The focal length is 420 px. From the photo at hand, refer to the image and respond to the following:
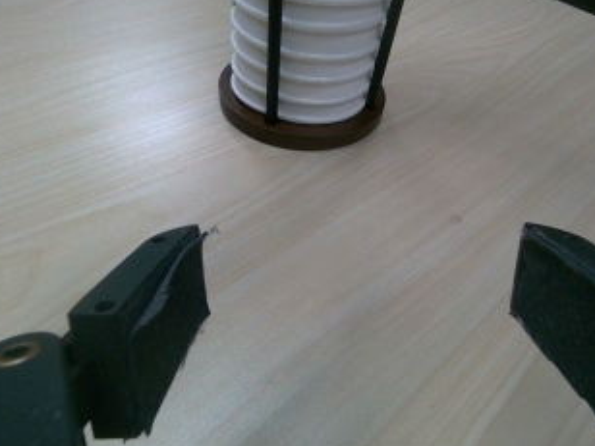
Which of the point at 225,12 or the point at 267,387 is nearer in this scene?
the point at 267,387

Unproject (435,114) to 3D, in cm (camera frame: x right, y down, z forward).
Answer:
(9.5, -7.5, 28.4)

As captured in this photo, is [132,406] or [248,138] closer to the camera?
[132,406]

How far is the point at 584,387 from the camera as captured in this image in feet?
0.24

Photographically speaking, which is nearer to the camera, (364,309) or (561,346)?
(561,346)

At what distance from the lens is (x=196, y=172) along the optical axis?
228 millimetres

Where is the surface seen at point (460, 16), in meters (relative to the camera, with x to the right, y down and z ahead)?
(0.162, -0.205, 0.405)

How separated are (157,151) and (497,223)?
190 millimetres

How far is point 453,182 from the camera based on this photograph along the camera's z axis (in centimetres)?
23.9

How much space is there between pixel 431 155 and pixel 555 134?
10.3cm

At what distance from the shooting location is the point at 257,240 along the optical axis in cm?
20.0

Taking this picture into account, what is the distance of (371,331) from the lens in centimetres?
17.2

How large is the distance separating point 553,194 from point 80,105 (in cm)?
28.8

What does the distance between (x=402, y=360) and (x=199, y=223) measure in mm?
112

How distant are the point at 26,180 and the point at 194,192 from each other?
8.3 cm

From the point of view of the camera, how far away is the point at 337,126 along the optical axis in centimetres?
24.6

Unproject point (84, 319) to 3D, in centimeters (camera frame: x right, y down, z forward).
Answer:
(-3.2, 1.5, 6.5)

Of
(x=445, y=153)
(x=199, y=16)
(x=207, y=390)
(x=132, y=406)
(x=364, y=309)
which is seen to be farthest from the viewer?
(x=199, y=16)

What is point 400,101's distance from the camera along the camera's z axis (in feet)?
0.95

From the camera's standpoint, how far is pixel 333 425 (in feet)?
0.48

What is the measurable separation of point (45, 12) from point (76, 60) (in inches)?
3.25

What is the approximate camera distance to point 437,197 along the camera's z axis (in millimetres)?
229

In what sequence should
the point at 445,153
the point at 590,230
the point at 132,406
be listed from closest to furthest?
the point at 132,406 → the point at 590,230 → the point at 445,153
